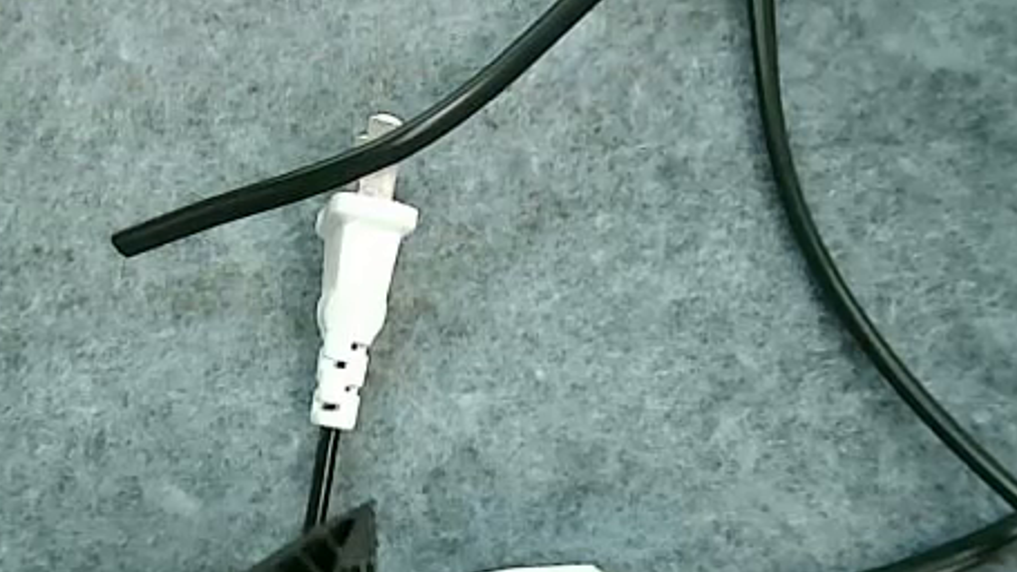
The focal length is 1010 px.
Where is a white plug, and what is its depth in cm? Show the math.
Location: (365, 224)
Opposite edges: (313, 395), (382, 171)
Apparent size = √((382 − 313)² + (395 − 171)²) = 234 px
True size ≈ 4.0 cm
Distance from the camera = focal length × true size / apparent size = 1010 × 4.0 / 234 = 17.3 cm
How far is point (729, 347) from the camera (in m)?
0.171
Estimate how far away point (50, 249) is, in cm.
19.5
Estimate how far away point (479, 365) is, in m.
0.177
